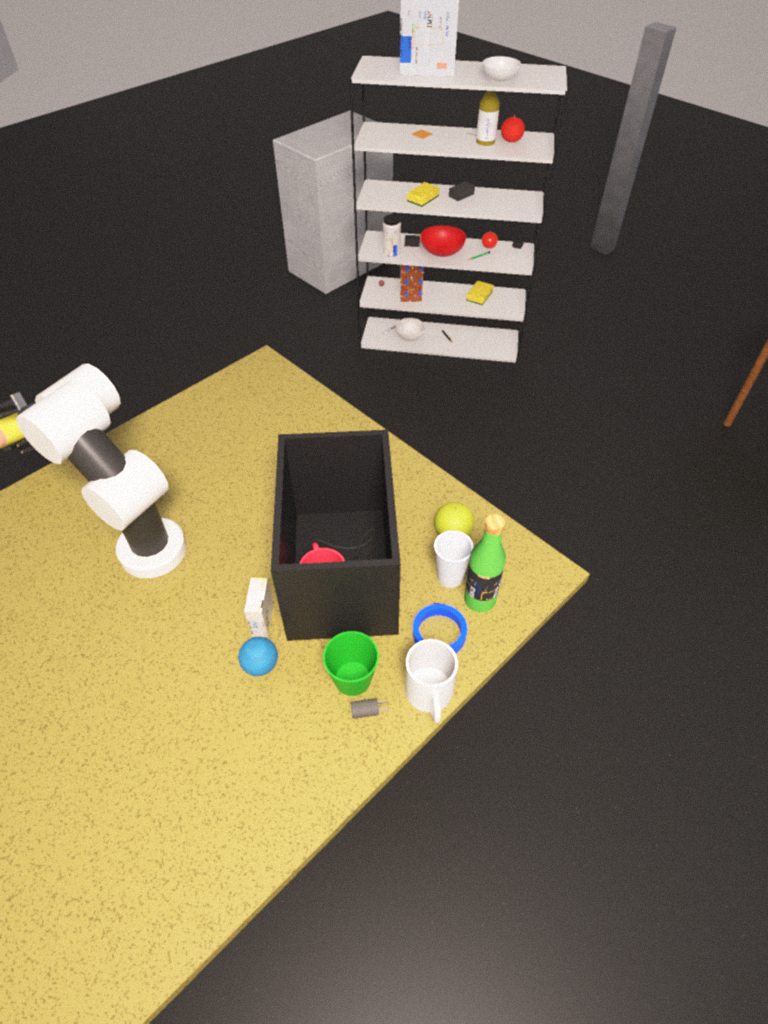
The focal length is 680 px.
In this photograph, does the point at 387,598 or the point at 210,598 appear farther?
the point at 210,598

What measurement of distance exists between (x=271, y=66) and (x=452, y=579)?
5137 mm

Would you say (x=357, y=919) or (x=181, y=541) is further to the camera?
(x=357, y=919)

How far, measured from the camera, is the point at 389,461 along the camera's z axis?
1.182 meters

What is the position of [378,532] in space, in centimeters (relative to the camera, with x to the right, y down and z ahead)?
(-1.1, 4.1, 135.7)

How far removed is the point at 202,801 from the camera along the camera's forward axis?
1033 mm

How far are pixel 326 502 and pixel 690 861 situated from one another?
4.016 feet

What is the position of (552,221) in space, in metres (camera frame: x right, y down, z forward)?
(0.879, -1.516, 3.530)

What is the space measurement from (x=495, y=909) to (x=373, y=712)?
30.80 inches

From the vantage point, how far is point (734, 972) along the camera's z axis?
1.470 meters

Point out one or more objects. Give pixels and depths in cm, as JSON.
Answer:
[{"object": "cup", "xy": [454, 551], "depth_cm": 127.1}, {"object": "ball", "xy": [258, 656], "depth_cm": 111.9}]

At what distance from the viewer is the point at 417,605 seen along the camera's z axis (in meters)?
1.252

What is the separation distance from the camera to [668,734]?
180.4cm

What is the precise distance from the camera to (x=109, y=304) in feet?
10.056

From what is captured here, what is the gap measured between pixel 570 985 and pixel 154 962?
991mm

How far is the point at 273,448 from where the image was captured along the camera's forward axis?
151.1 cm

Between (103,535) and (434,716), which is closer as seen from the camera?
(434,716)

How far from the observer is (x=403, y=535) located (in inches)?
53.37
